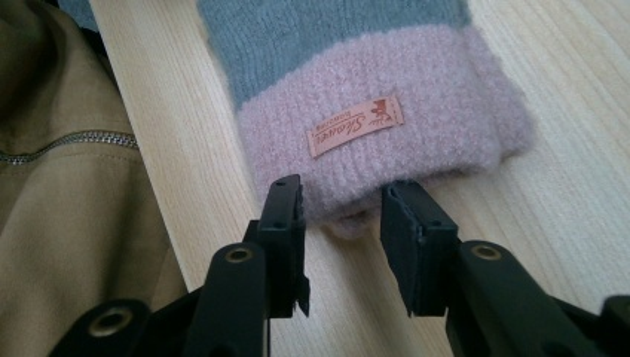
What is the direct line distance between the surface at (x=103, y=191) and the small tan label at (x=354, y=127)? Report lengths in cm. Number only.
14.2
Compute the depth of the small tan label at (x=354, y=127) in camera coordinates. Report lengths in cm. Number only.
11.4
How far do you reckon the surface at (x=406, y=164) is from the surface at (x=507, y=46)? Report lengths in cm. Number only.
7.8
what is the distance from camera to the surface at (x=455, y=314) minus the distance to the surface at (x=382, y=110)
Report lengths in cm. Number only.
-4.5
